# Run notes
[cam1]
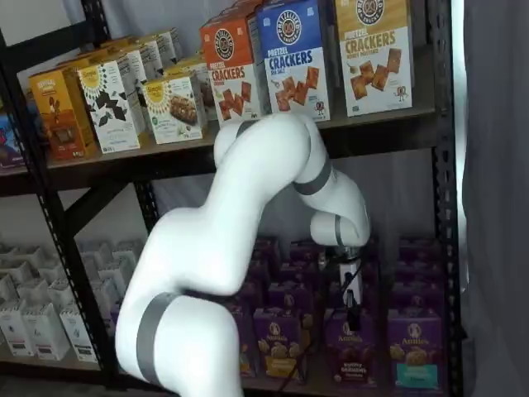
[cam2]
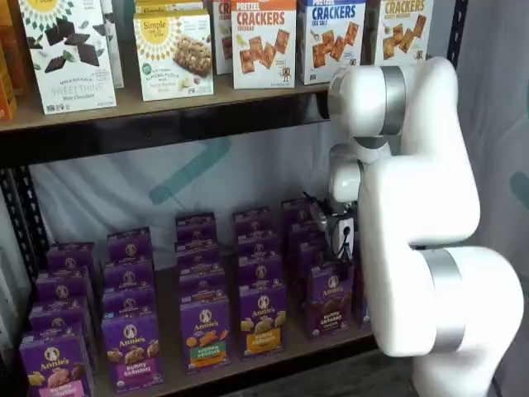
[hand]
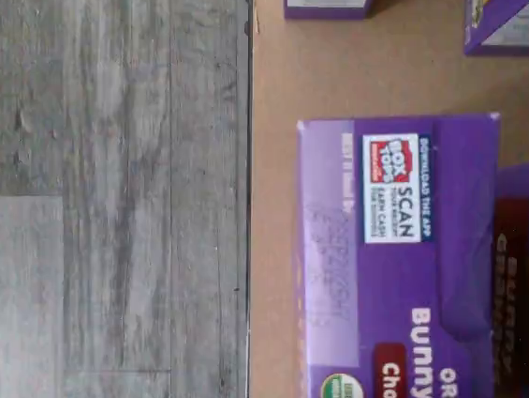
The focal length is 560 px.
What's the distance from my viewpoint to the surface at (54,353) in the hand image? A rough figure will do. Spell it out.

four hundred five millimetres

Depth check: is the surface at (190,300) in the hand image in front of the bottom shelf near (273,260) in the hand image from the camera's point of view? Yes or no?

no

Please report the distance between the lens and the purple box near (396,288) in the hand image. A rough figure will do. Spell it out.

one hundred twenty-six millimetres

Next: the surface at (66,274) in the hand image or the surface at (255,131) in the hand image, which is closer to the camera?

the surface at (255,131) in the hand image

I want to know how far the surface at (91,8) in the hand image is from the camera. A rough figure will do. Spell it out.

four hundred seven millimetres

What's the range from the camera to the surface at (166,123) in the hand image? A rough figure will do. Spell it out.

four hundred five millimetres

